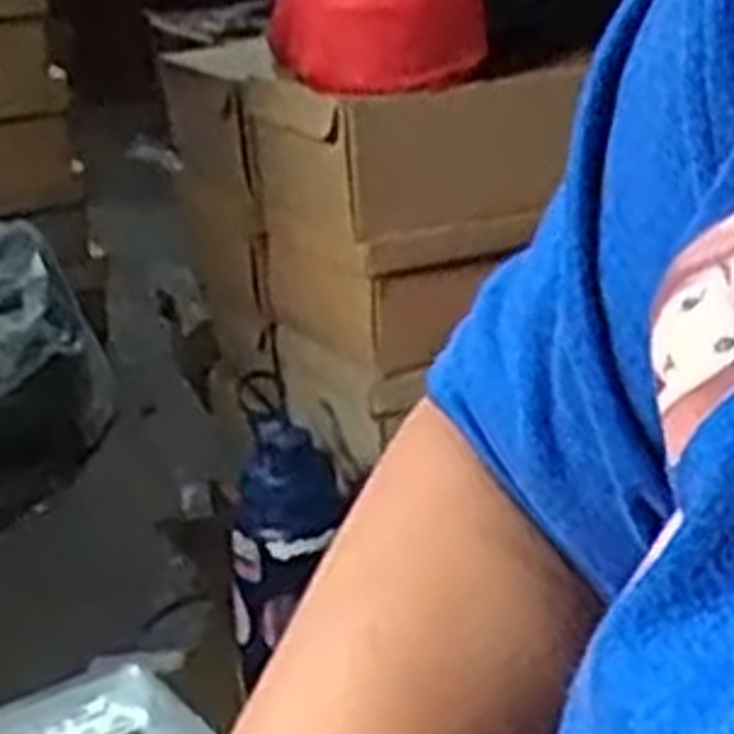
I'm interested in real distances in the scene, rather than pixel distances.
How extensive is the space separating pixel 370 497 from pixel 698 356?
166 mm

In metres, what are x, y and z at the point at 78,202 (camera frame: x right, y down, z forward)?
(-0.373, -0.213, 2.052)

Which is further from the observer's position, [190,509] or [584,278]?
[190,509]

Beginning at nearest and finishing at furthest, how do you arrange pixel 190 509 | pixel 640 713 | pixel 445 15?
1. pixel 640 713
2. pixel 445 15
3. pixel 190 509

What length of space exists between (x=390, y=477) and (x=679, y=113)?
140 millimetres

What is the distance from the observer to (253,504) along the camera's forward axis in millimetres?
1097

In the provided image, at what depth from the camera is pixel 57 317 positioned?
170.1 cm

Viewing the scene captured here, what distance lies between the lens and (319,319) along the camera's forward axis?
1.218 metres

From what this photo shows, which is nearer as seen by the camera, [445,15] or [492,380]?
[492,380]

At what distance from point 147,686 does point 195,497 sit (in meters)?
0.721

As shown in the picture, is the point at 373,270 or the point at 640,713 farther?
the point at 373,270

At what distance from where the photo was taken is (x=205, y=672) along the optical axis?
1362mm

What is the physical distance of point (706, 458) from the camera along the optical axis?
195 millimetres

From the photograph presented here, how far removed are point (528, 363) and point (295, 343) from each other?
935mm

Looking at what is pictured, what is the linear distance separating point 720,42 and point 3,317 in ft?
4.895

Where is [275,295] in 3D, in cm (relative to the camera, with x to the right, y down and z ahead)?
(-7.4, -5.9, 127.7)

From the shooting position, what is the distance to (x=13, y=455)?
65.89 inches

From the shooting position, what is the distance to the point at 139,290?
2184 millimetres

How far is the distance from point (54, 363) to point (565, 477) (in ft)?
4.687

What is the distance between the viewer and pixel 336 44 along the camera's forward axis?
1100 mm

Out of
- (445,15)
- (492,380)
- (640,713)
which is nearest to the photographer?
(640,713)

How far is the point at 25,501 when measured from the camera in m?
1.692

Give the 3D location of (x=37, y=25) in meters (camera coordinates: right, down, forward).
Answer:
(-0.405, -0.422, 1.961)
